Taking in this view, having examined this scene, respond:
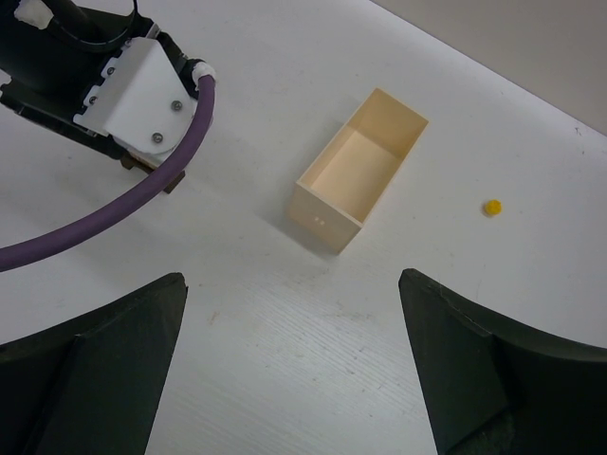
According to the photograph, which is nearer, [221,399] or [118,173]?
[221,399]

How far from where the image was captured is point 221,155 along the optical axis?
422mm

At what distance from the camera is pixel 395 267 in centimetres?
41.1

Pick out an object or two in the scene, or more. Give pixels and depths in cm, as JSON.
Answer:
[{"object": "bead", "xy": [492, 207], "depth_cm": 45.9}]

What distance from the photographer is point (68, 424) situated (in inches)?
3.00

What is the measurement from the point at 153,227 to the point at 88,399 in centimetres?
31.1

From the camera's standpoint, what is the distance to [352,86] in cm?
50.6

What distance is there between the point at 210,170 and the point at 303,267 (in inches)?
5.84

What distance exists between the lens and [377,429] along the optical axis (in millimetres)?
341

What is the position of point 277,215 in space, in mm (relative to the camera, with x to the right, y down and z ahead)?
(-30, -16, 406)

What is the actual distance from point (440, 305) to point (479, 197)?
41.9 cm

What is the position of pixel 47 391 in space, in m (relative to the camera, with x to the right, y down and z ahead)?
(-0.049, 0.031, 0.070)

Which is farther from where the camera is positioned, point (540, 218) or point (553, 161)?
point (553, 161)

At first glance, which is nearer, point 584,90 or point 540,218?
point 540,218

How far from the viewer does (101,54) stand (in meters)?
0.212

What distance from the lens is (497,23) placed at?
52.6 cm

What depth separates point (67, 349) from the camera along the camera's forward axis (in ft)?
0.253

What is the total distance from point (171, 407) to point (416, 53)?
558mm
